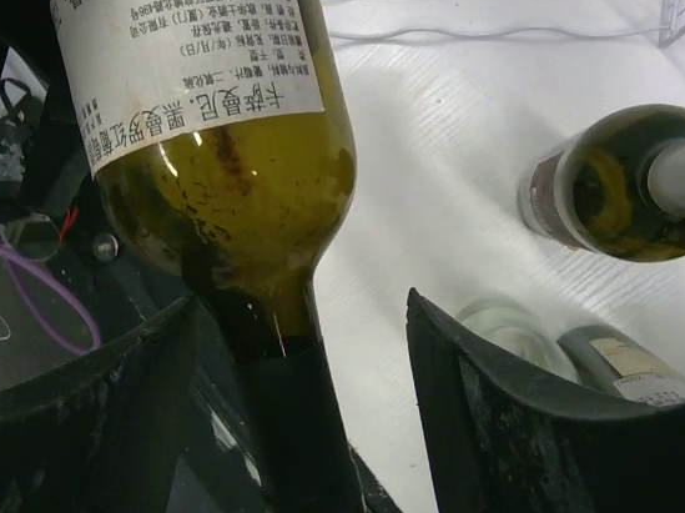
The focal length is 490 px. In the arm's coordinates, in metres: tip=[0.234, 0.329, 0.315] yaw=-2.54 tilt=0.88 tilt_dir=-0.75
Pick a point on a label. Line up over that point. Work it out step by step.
Label: at (182, 33)
Going straight down, the gripper lands at: (302, 303)
Offset right in the image: about -0.012 m
Offset up in the image: about 0.065 m
Image right, in the arm's axes = (cos(yaw), sin(yaw)) = (cos(-2.54), sin(-2.54)) = (-0.824, -0.566)
Image up, in the arm's axes = (-sin(yaw), cos(yaw)) = (0.566, -0.824)
Move = offset right * image right + offset up * image up = -0.012 * (-0.824, -0.566) + 0.065 * (0.566, -0.824) = (0.047, -0.047) m
Target = tip + move = (0.234, 0.329) + (0.047, -0.047) = (0.281, 0.282) m
Length of the move = sqrt(0.047^2 + (-0.047)^2) = 0.066 m
Lined up before the move (within 0.02 m)? 0.066 >= 0.02, so no
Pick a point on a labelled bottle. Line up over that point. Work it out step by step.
Labelled bottle: at (500, 322)
Going straight down, the gripper lands at: (302, 303)
Offset right in the image: about 0.084 m
Offset up in the image: about -0.059 m
Image right, in the arm's axes = (cos(yaw), sin(yaw)) = (cos(-2.54), sin(-2.54)) = (-0.824, -0.566)
Image up, in the arm's axes = (-sin(yaw), cos(yaw)) = (0.566, -0.824)
Move = offset right * image right + offset up * image up = 0.084 * (-0.824, -0.566) + (-0.059) * (0.566, -0.824) = (-0.103, 0.001) m
Target = tip + move = (0.234, 0.329) + (-0.103, 0.001) = (0.131, 0.330) m
Length of the move = sqrt((-0.103)^2 + 0.001^2) = 0.103 m
Lined up before the move (within 0.02 m)? 0.103 >= 0.02, so no
